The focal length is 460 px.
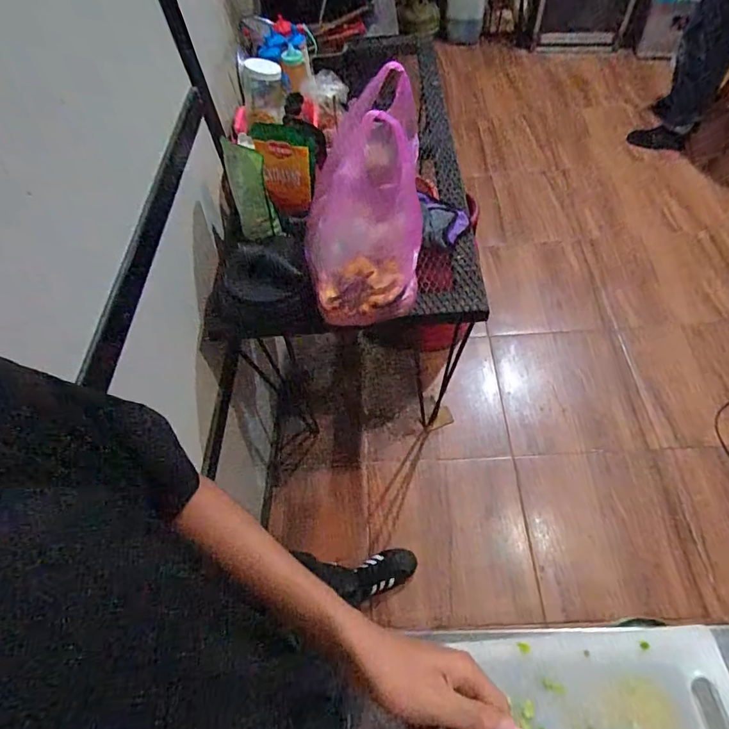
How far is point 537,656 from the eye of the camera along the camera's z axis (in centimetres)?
61.8

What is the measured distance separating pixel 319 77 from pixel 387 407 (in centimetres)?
105.2

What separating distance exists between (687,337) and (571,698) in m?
1.703

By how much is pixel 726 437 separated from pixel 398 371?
3.765 feet

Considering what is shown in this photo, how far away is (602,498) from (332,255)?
1.242 meters

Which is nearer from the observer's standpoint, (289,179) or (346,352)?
(289,179)

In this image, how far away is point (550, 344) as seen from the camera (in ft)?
6.056

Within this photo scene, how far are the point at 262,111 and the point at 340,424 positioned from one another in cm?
102.1

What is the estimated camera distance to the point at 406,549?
4.803 ft

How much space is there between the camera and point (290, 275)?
3.172ft

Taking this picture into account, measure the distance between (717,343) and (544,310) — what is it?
659 millimetres

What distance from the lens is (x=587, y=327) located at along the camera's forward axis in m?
1.900

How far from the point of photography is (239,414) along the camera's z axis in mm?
1234

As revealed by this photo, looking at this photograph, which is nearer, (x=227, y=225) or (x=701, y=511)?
(x=227, y=225)

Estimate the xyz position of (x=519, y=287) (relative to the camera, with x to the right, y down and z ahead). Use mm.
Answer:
(652, -325, 1947)

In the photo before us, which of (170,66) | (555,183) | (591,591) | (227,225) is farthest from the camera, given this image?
(555,183)

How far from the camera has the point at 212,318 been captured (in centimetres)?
103.1

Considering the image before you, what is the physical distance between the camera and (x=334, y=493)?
1.580 m

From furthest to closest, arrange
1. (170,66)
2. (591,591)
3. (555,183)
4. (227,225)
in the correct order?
(555,183)
(591,591)
(227,225)
(170,66)

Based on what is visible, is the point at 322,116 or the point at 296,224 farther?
the point at 322,116

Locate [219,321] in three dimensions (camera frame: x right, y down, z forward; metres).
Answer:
(-0.328, -0.096, 1.044)

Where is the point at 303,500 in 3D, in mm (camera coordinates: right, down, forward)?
(-206, 459, 1558)

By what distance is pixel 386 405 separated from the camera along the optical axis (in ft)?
5.578
